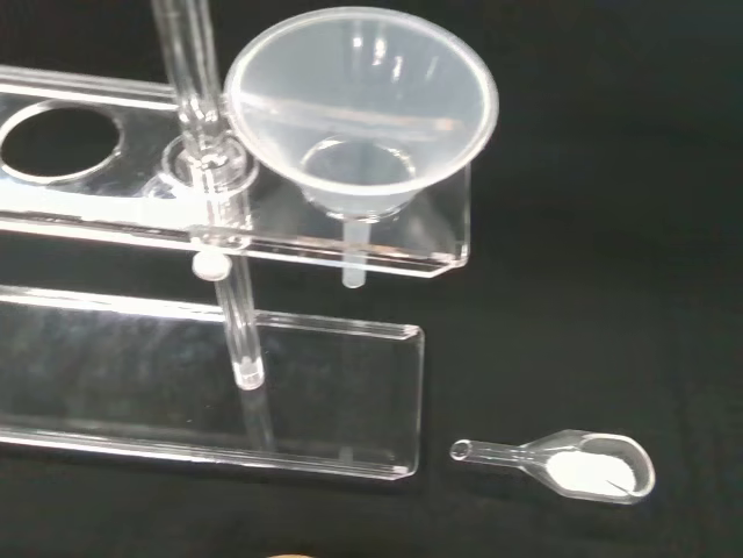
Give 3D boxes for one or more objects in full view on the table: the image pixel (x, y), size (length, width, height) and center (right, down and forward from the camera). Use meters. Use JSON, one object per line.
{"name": "clear glass weighing scoop", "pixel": [575, 464], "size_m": [0.105, 0.030, 0.022], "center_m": [0.098, 0.098, 0.382]}

